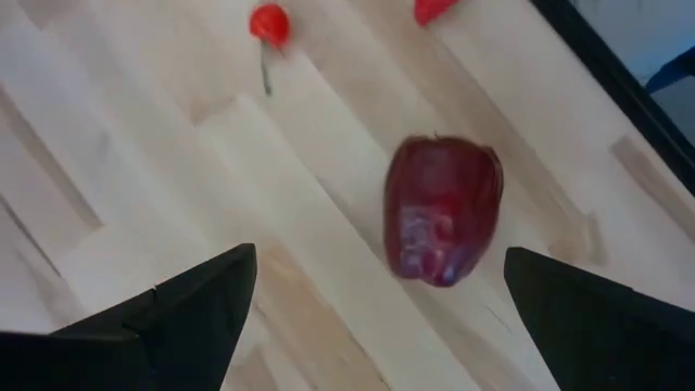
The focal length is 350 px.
Question for the scene: gripper goes 1.1 in ahead in its facing direction — is the maroon plum-like fruit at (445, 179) still beyond it? True or false? True.
What side-to-side motion aligns the claw with the maroon plum-like fruit (inches)? Digits only. Use signs: + is right. 1.4
by how far is the maroon plum-like fruit above or below the gripper axis in the wrist cam image
In inches, please. Digits only. Count down as positive. -0.2
